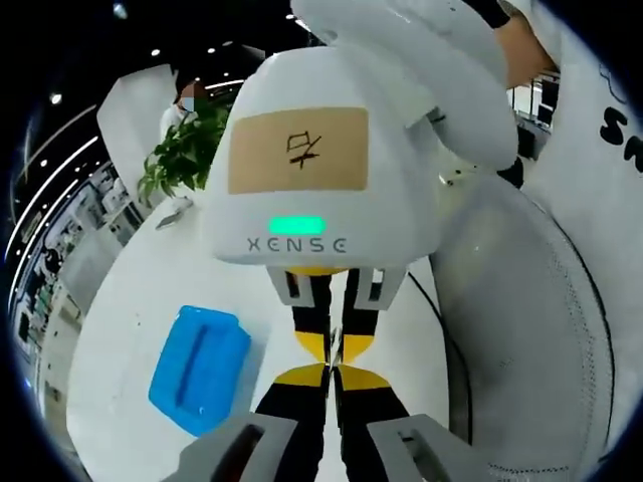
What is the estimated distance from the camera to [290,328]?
0.278m

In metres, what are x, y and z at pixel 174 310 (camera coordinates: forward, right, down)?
(0.332, -0.320, 0.102)

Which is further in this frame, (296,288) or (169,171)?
(169,171)

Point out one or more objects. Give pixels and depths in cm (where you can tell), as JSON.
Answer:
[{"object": "blue container", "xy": [202, 369], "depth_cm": 24.4}, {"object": "white table", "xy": [122, 332]}, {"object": "potted plant", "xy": [186, 151], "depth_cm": 40.1}]

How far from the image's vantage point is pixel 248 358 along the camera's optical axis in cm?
25.4

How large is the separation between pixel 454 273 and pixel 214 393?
0.344 m

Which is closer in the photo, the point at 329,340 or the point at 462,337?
the point at 329,340

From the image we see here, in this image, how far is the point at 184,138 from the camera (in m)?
0.397

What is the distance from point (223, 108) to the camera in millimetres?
456

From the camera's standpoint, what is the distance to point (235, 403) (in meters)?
0.211

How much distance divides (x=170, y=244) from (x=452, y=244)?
0.704 m

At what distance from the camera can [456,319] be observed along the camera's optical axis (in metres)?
0.231

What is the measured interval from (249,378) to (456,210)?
375mm

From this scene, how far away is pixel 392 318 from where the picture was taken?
26.3 centimetres

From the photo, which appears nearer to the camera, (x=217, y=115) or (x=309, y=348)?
(x=309, y=348)

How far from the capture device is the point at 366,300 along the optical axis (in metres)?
0.121

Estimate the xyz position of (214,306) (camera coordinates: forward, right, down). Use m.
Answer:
(0.325, -0.208, 0.081)

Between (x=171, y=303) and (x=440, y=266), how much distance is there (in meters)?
0.511
